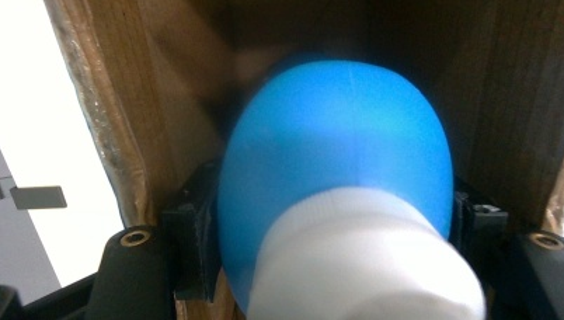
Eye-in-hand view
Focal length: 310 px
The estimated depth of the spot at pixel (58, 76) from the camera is 23.2 centimeters.
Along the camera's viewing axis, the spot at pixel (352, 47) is 20.6 centimeters out.
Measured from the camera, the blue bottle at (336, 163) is 6.7 centimeters away.
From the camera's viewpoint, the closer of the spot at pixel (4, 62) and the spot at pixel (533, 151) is the spot at pixel (533, 151).
